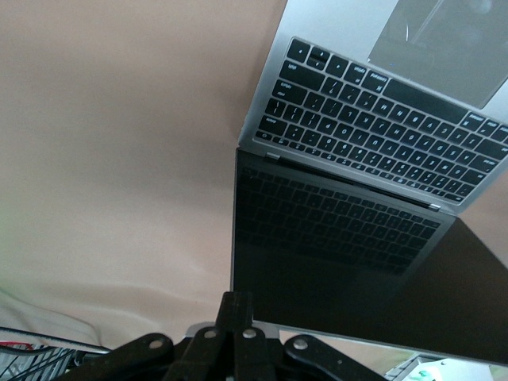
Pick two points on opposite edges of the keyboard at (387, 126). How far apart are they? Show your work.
Physical span ≈ 10.1 cm
Edge pixels: (370, 174), (403, 83)
Apparent span = √((403 - 370)² + (174 - 83)²) = 97 px
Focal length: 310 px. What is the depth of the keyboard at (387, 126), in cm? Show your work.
Depth = focal length · physical span / apparent span = 310 · 10.1 / 97 = 32.3 cm
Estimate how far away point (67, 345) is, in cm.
55.9
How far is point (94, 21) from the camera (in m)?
0.253
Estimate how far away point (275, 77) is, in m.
0.282
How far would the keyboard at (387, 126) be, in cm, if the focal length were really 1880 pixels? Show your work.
Depth = focal length · physical span / apparent span = 1880 · 10.1 / 97 = 195.8 cm
